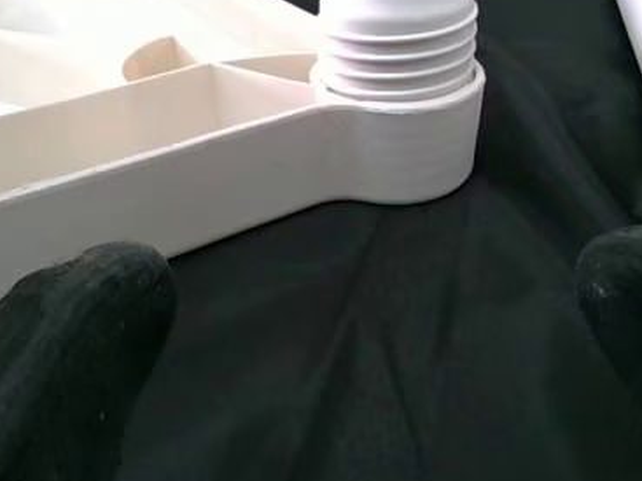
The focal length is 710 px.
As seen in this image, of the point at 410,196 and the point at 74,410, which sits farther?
the point at 410,196

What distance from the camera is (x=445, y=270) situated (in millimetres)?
177

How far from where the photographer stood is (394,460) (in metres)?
0.133

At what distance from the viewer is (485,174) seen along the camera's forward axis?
21.5cm

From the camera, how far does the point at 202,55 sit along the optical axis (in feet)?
0.886

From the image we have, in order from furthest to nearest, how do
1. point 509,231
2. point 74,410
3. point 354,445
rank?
point 509,231, point 354,445, point 74,410

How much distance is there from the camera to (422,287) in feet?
0.564

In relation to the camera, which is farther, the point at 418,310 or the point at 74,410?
the point at 418,310

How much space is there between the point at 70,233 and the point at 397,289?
0.253ft

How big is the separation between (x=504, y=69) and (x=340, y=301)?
121mm

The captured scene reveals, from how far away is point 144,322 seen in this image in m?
0.093

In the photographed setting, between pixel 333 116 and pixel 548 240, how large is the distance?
6.5cm

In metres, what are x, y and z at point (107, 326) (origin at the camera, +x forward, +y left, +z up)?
(0.080, 0.024, -0.009)

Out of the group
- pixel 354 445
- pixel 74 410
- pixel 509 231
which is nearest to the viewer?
pixel 74 410

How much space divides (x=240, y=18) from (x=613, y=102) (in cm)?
14.2

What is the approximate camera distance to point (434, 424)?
0.140 m

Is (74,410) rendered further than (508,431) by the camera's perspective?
No

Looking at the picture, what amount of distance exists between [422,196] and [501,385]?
6.7 cm

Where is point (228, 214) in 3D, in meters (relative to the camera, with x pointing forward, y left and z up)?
(0.182, 0.024, 0.007)

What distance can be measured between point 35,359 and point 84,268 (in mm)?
32

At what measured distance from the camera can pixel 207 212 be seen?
17.8 cm

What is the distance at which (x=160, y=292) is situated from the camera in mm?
101

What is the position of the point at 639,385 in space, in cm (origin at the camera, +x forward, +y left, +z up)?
(9.1, -4.1, -1.8)
